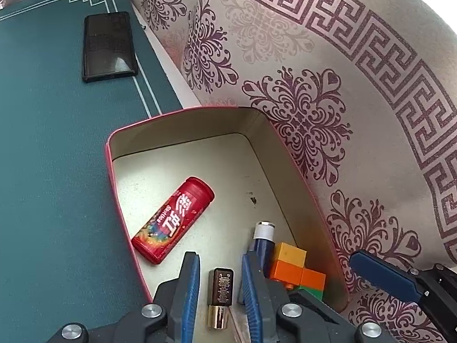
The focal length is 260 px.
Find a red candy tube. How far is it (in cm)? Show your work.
Pixel: (172, 220)
Endpoints: (142, 255), (204, 182)
Apparent size = √((204 − 142)² + (255 − 182)²) = 96 px
Real size ≈ 9.0 cm
Distance = focal length × real size ÷ apparent size = 260 × 9.0 ÷ 96 = 24.4 cm
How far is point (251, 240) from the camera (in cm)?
28.1
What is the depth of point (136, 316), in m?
0.073
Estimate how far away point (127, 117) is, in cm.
29.3
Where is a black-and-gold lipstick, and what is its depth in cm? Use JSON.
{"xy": [220, 297], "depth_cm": 22.9}
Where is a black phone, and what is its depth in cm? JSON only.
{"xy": [110, 47], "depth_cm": 31.7}
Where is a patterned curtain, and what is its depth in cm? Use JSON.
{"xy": [308, 77], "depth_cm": 21.8}
